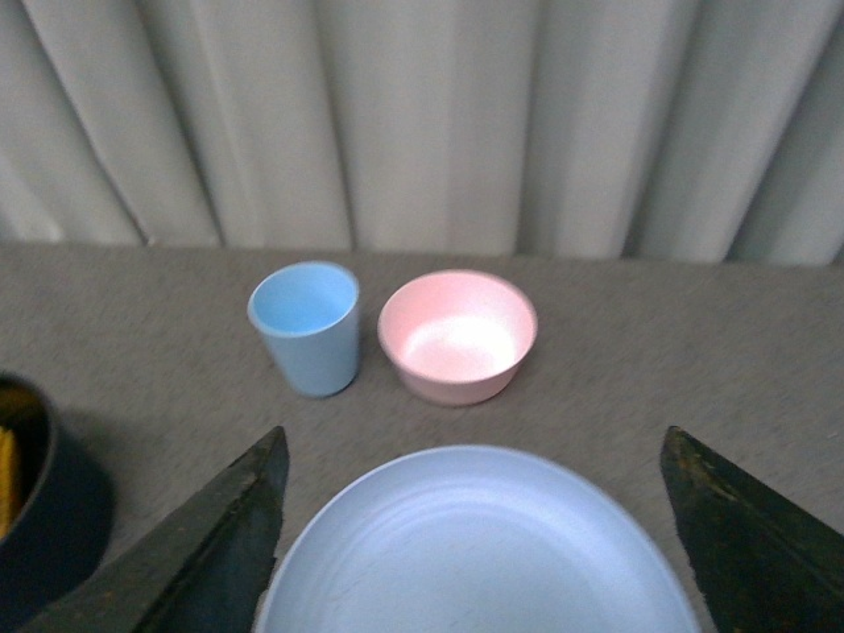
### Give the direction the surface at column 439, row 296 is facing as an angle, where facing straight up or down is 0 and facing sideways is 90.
~68°

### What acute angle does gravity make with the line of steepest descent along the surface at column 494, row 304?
~27°

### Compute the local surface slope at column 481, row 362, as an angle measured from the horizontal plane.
~6°

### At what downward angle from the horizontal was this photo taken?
~42°

